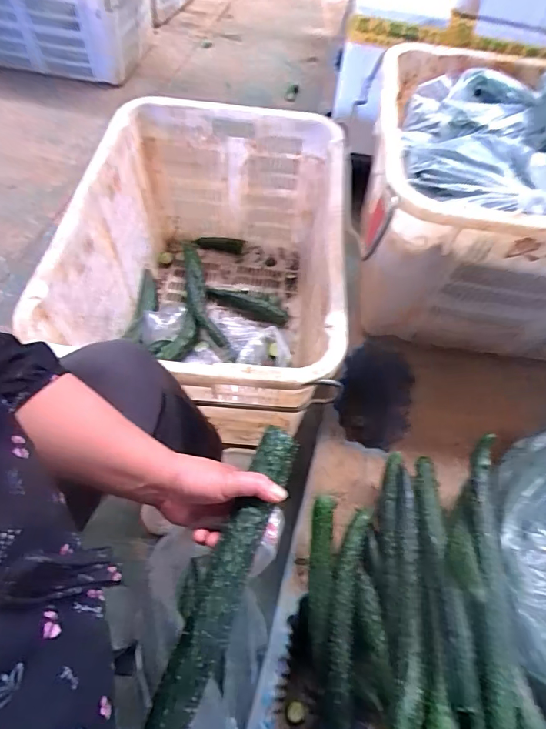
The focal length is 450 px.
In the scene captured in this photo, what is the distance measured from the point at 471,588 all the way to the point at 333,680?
0.242 meters

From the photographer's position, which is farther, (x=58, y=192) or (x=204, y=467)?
(x=58, y=192)

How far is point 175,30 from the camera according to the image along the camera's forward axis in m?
1.710

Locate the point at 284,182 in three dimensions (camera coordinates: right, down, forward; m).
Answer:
(0.027, -0.440, 1.074)

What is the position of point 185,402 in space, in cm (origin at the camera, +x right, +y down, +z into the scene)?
(-12.1, 5.2, 61.9)

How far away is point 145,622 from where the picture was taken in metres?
0.695

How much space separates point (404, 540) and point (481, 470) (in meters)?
0.150

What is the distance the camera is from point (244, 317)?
3.486ft

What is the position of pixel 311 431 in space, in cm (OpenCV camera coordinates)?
(8.0, 13.7, 92.1)

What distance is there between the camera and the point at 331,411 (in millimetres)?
818

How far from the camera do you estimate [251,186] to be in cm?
109.4

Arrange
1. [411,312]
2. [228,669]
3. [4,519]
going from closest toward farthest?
[4,519], [228,669], [411,312]

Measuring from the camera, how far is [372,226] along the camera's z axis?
766 millimetres

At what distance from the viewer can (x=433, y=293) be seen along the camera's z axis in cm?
76.3

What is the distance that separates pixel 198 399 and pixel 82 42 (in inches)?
52.06

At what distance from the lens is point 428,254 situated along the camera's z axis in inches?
27.06

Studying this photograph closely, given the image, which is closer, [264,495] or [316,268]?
[264,495]

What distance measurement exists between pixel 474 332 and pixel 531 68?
1.622ft

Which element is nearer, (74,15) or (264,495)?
(264,495)

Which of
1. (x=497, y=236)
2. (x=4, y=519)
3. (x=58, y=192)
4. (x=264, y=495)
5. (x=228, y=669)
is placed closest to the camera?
(x=4, y=519)

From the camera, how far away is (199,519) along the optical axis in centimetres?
44.1

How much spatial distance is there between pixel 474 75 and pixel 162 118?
614 mm

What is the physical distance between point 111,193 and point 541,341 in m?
0.854
